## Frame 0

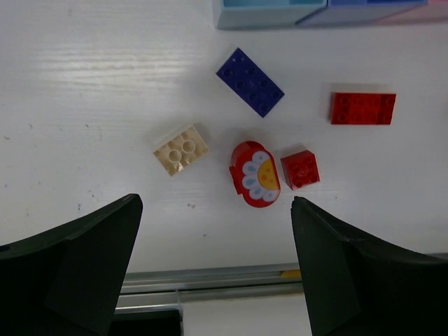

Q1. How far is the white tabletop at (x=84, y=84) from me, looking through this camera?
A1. 9.9 in

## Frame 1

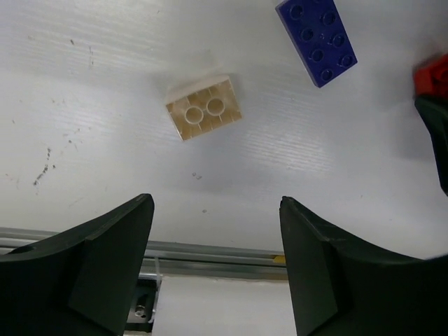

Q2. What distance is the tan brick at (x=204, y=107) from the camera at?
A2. 7.3 in

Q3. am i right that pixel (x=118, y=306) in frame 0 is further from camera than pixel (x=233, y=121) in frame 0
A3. yep

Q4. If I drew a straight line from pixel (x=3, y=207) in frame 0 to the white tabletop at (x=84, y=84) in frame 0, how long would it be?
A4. 6.1 in

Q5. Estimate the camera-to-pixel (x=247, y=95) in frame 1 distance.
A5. 8.1 in

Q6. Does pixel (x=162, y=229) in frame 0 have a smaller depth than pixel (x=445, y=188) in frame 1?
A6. nope

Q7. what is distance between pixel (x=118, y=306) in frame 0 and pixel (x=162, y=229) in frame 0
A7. 4.5 in

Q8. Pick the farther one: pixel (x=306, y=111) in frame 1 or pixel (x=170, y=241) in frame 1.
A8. pixel (x=170, y=241) in frame 1

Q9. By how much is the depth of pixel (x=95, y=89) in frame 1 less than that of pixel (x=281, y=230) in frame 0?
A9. 5.2 in

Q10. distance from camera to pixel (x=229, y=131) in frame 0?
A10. 11.1 in

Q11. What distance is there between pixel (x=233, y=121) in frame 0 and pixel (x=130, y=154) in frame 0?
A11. 4.3 in

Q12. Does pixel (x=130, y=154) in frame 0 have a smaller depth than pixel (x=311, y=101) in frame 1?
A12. nope

